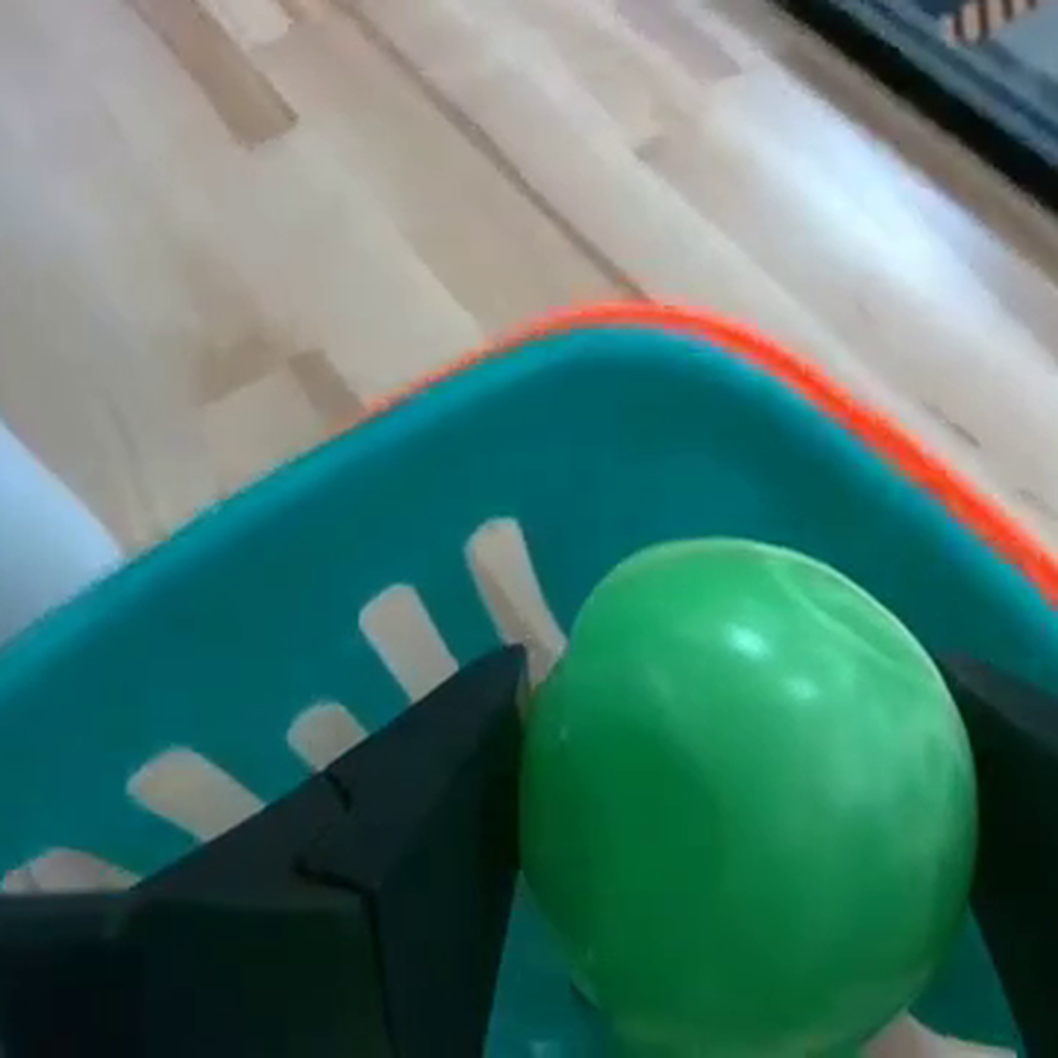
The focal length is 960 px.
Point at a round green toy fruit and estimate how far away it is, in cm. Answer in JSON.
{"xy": [745, 792], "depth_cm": 7.8}
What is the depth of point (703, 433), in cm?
19.2
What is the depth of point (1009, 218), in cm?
32.1
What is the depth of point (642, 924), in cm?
8.2
